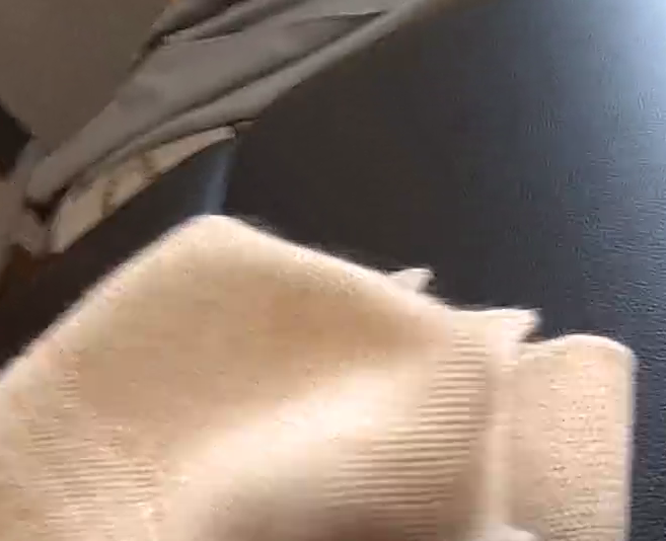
I want the one farther from the camera, the spot at (x=231, y=294) or the spot at (x=316, y=64).

the spot at (x=316, y=64)

Quick check: how far is the spot at (x=231, y=294) from the spot at (x=256, y=155) (inches)?

10.1 inches

Which of the two, the spot at (x=153, y=392) or the spot at (x=256, y=155), is further from the camera?

the spot at (x=256, y=155)

What's the difference between how far the spot at (x=314, y=164) is and how far the spot at (x=635, y=145) is from the camera (inches)?

4.6 inches

Can you tell how far the spot at (x=461, y=402) is from the camera (inches)?

4.1 inches

Based on this photo, what's the distance between the spot at (x=314, y=164) and the spot at (x=316, y=64) (inches)?

13.1 inches

The spot at (x=635, y=145) is how far from the spot at (x=153, y=392) (inches)?

7.5 inches

